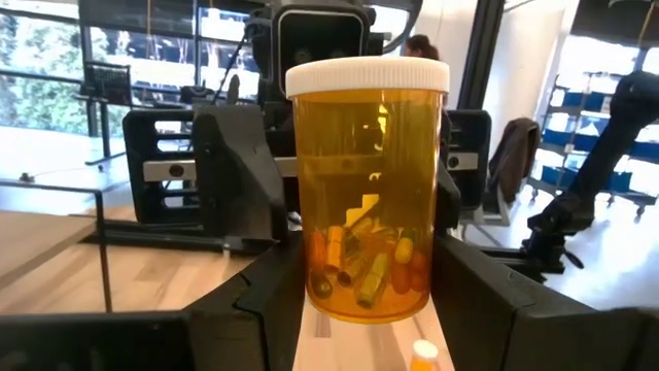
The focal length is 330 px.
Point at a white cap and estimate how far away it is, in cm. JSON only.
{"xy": [355, 72], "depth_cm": 7.9}
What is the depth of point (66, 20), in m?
3.633
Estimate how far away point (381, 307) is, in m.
0.090
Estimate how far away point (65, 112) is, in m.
3.850
